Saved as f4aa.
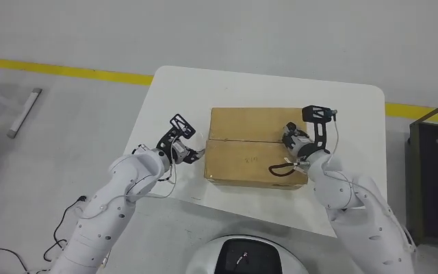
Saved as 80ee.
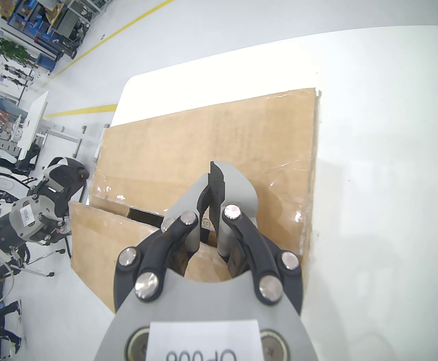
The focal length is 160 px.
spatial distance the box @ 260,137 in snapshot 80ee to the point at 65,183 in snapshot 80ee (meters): 0.379
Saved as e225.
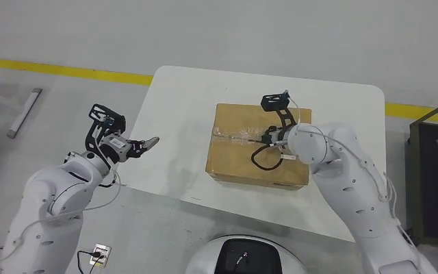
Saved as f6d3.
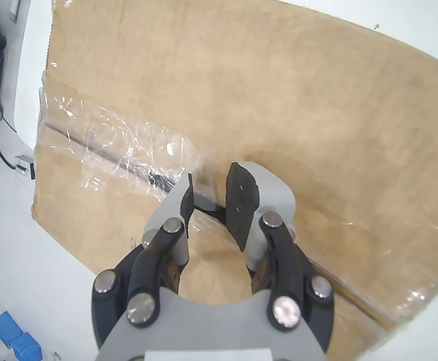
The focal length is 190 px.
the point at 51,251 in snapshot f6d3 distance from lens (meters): 1.537
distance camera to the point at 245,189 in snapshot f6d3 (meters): 0.101
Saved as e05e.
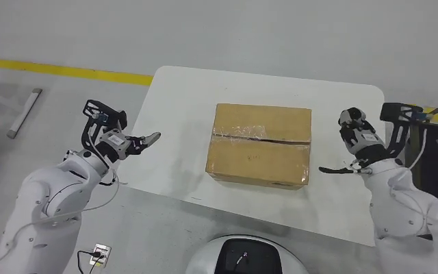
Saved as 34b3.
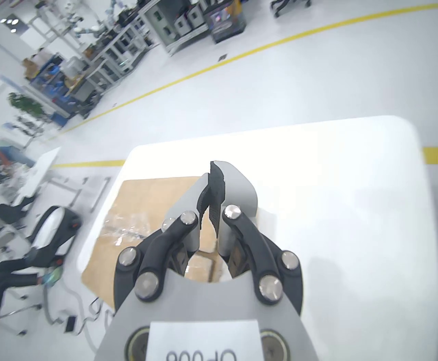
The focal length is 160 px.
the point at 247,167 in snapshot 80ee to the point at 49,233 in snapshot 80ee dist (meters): 0.327
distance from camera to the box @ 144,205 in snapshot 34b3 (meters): 0.326
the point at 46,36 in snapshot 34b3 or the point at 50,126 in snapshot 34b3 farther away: point at 50,126 in snapshot 34b3
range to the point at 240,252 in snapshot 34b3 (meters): 0.077
